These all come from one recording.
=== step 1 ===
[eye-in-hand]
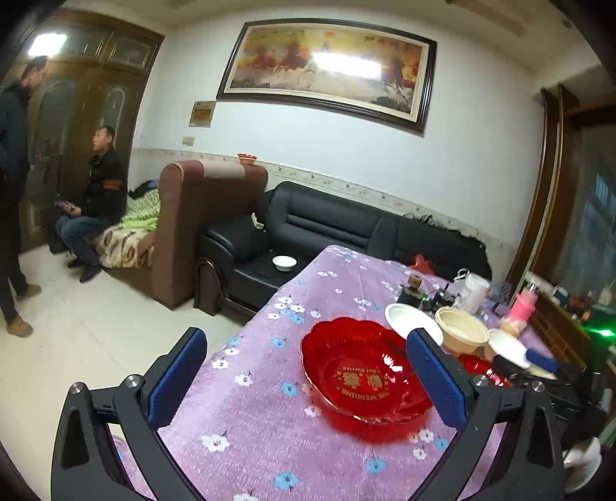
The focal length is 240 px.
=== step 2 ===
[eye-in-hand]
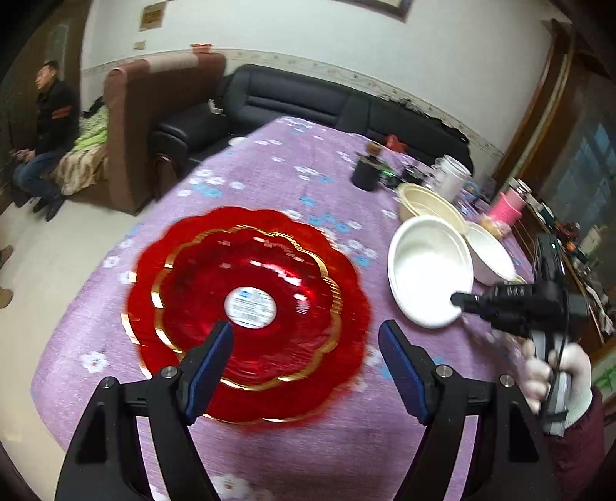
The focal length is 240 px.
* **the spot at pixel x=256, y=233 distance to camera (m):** 0.24
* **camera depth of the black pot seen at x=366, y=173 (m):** 0.42
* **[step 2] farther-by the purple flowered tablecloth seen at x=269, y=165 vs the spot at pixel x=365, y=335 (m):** 0.21
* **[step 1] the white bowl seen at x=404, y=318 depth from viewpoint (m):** 0.44
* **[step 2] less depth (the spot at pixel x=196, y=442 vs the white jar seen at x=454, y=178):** spot at pixel x=196, y=442
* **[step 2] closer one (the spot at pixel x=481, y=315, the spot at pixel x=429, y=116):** spot at pixel x=481, y=315
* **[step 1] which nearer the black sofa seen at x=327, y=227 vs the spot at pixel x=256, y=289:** spot at pixel x=256, y=289
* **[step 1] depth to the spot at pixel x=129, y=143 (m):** 2.08
